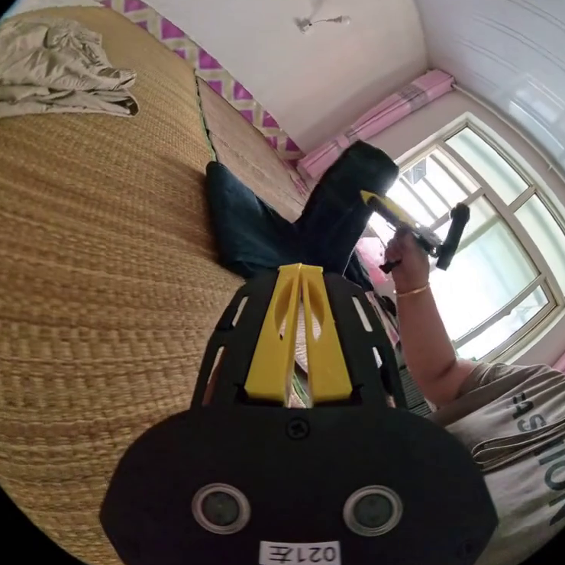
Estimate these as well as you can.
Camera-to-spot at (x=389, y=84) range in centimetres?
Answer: 182.7 centimeters
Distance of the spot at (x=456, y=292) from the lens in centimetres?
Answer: 174.7 centimeters
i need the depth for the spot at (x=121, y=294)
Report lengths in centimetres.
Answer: 19.6 centimeters
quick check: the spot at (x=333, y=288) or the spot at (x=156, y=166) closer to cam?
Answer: the spot at (x=333, y=288)
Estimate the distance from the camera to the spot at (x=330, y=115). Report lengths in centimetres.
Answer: 216.8 centimeters
